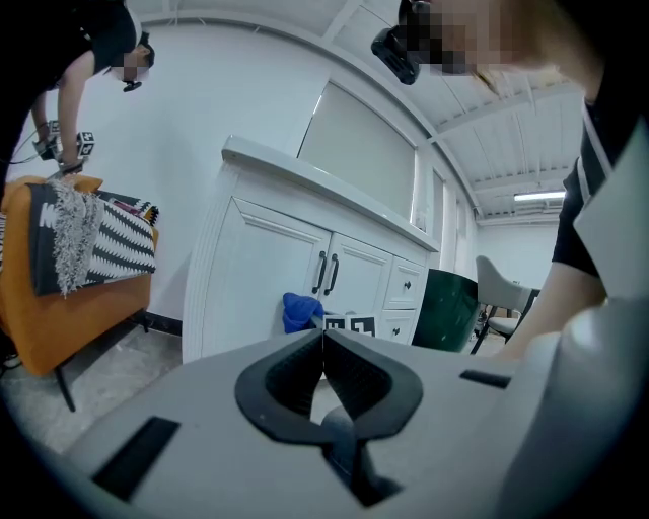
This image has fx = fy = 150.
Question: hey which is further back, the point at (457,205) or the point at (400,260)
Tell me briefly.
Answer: The point at (457,205) is more distant.

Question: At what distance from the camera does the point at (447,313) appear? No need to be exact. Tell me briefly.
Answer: Somewhere near 882 mm.

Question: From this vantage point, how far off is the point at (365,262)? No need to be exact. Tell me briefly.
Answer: 513 mm, roughly.

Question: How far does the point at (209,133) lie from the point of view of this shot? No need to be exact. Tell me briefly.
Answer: 632 mm.

